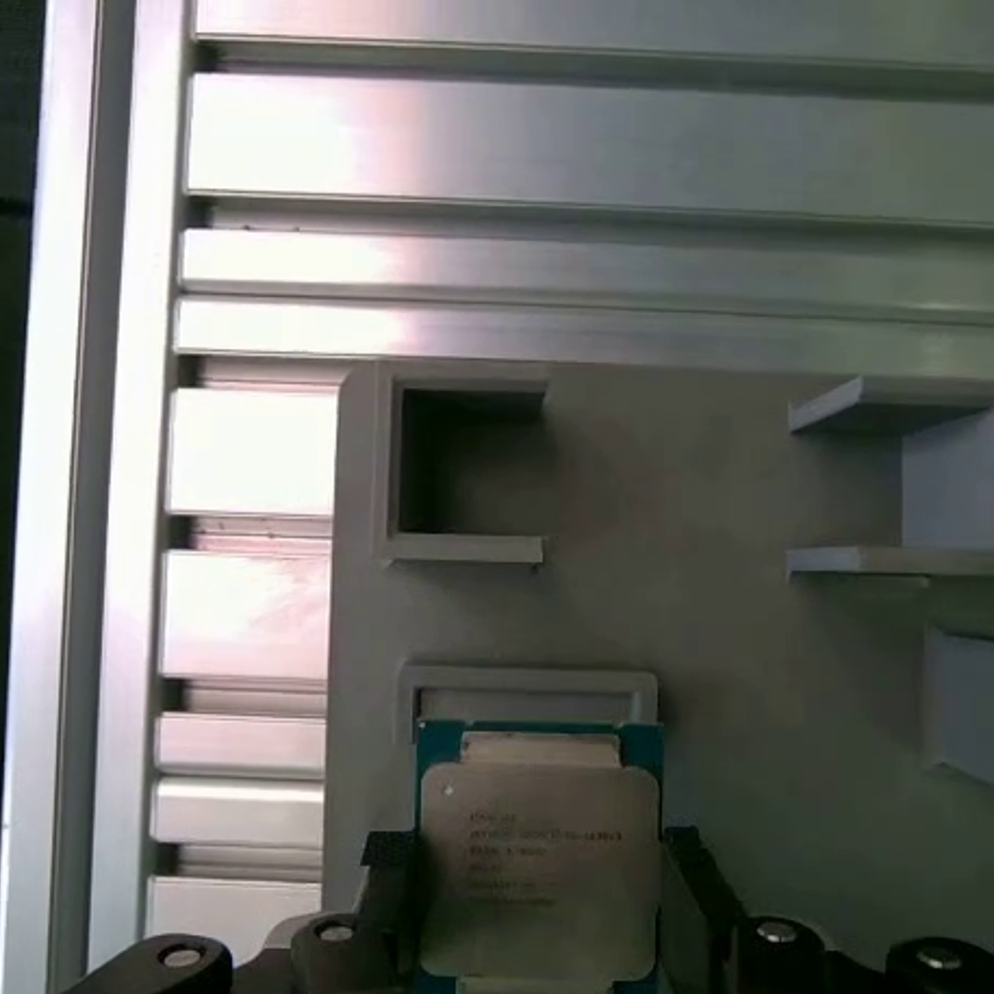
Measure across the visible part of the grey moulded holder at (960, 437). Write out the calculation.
True size ≈ 3.7 cm
Opposite edges: (906, 383), (906, 574)
Size in pixels = 574 − 383 = 191 px
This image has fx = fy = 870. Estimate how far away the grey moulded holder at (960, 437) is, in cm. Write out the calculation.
Distance = focal length × true size ÷ size in pixels = 870 × 3.7 ÷ 191 = 16.9 cm
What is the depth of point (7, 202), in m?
0.980
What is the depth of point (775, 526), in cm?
20.4
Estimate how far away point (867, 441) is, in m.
0.205
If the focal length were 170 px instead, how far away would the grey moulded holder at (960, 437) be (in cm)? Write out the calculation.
Distance = focal length × true size ÷ size in pixels = 170 × 3.7 ÷ 191 = 3.3 cm
